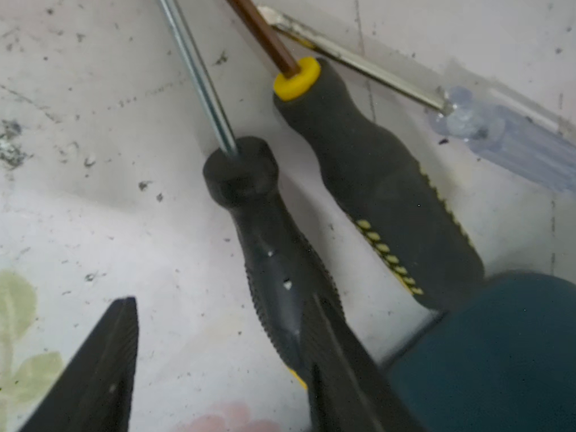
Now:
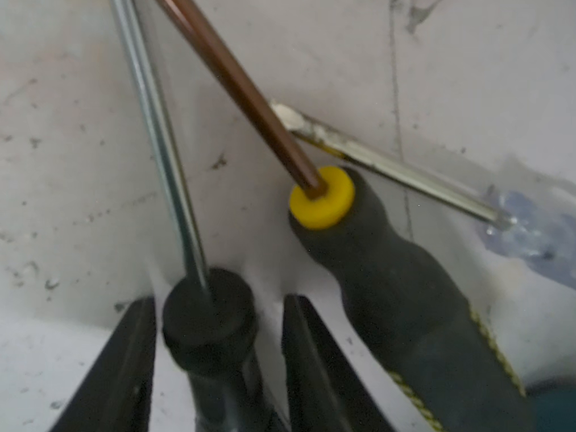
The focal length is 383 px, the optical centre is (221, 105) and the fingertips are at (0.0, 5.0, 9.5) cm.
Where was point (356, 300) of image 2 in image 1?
[328, 161]
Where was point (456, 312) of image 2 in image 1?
[407, 165]
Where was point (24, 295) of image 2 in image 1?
[67, 172]
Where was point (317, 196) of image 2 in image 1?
[293, 74]
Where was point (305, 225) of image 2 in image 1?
[284, 98]
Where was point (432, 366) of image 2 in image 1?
[391, 208]
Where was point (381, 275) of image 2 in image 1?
[344, 132]
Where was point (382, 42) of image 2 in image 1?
out of view
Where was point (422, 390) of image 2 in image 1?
[386, 234]
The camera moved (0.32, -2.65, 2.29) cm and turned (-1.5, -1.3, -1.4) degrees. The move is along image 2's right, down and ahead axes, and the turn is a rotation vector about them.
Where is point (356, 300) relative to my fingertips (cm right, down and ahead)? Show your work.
In image 1: (328, 161)
Lens distortion: small
With the camera's turn undone = (328, 161) rotated by (1.5, 1.3, 1.4) degrees = (336, 154)
Parallax in y = 154 − 300 = -146 px
Pixels from centre = 154 − 105 = 49 px
Depth = (focal length × move down − pixels from centre × move ahead) ÷ parallax = (383 × (-2.65) − 49 × 2.29) ÷ (-146) = (-1014.95 − 112.21) ÷ (-146) = -1127.16 ÷ (-146) = 7.7 cm
Right of the camera ≈ 2.7 cm
Down from the camera ≈ 3.7 cm
Offset = (right, down, depth) − fingertips = (2.7, 3.7, 7.7) − (0.0, 5.0, 9.5) = (2.7, -1.3, -1.8) cm
Between the fingers? no
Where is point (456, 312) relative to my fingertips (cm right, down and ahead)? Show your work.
In image 1: (407, 165)
Lens distortion: small
With the camera's turn undone = (407, 165) rotated by (1.5, 1.3, 1.4) degrees = (416, 160)
Parallax in y = 160 − 312 = -152 px
Pixels from centre = 160 − 105 = 55 px
Depth = (focal length × move down − pixels from centre × move ahead) ÷ parallax = (383 × (-2.65) − 55 × 2.29) ÷ (-152) = (-1014.95 − 125.95) ÷ (-152) = -1140.9 ÷ (-152) = 7.5 cm
Right of the camera ≈ 4.6 cm
Down from the camera ≈ 3.8 cm
Offset = (right, down, depth) − fingertips = (4.6, 3.8, 7.5) − (0.0, 5.0, 9.5) = (4.6, -1.2, -2.0) cm
Between the fingers? no
